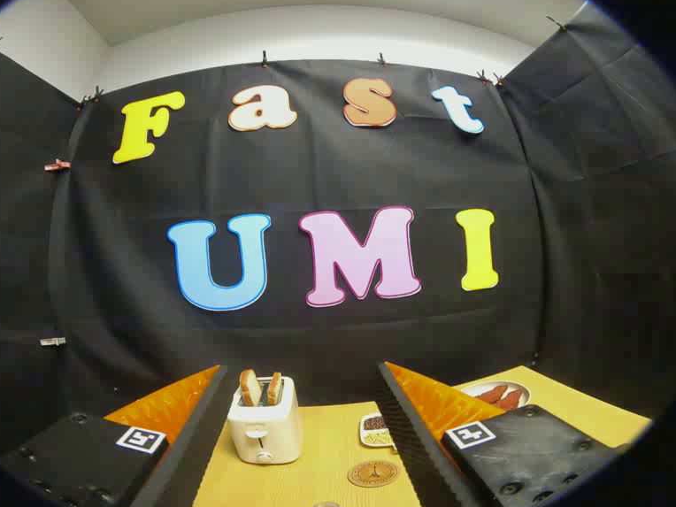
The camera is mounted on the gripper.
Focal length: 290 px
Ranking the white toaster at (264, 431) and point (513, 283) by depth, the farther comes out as point (513, 283).
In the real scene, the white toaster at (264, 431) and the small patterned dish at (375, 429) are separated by 27 centimetres, point to point.
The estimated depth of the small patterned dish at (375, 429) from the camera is 53 centimetres.
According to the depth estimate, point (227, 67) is 81 centimetres from the camera.
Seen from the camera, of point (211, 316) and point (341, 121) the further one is point (341, 121).
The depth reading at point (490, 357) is 90 centimetres.
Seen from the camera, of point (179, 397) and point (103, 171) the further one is point (103, 171).
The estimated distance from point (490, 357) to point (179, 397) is 110 centimetres.
